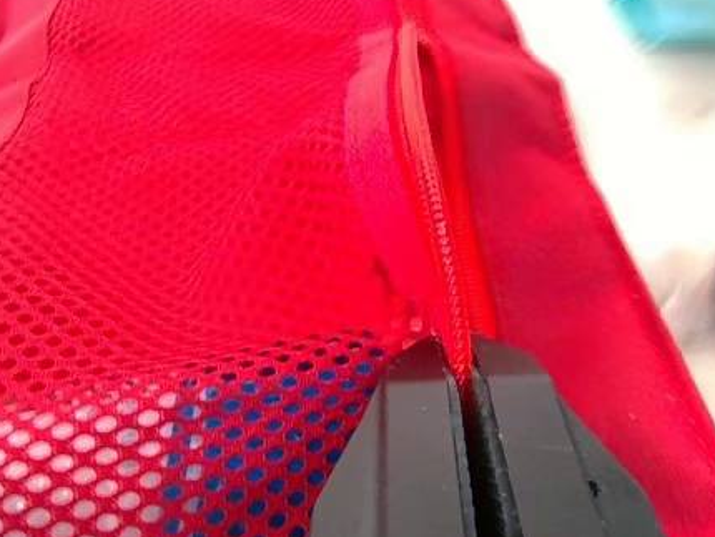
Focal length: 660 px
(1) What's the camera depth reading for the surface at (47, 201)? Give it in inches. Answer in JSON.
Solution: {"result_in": 5.2}
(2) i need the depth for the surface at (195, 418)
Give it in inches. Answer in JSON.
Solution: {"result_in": 3.9}
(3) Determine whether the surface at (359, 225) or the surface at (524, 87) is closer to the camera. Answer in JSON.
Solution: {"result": "surface at (359, 225)"}
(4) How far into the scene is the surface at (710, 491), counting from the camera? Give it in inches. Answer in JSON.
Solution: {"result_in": 4.3}
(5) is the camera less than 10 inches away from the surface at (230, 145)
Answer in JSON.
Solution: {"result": true}
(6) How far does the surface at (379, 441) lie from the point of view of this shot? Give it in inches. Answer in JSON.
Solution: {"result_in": 2.7}
